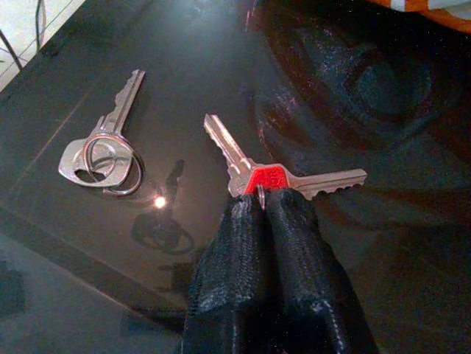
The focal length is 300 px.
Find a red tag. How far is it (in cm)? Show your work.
Location: (270, 177)
Opposite edges: (249, 181), (285, 175)
Span in the image = √((285 - 249)² + (181 - 175)²) = 36 px
True span ≈ 1.3 cm
Depth = focal length × true span / span in the image = 300 × 1.3 / 36 = 10.8 cm
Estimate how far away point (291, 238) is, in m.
0.069
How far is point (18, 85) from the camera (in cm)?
16.4
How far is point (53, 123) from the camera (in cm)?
15.3
